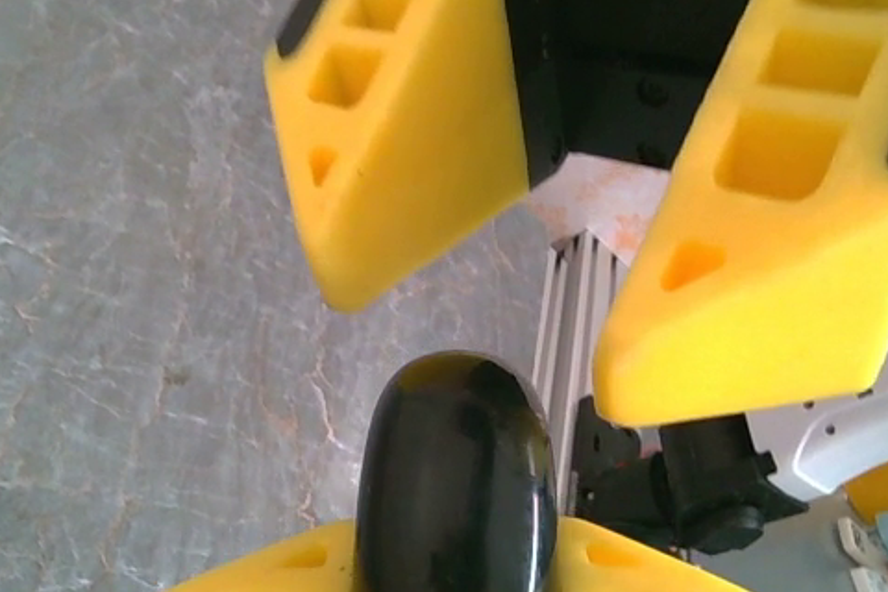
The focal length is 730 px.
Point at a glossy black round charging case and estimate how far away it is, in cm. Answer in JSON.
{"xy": [457, 548], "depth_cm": 6.4}
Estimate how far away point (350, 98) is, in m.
0.111
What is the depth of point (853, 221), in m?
0.070
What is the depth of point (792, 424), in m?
0.415
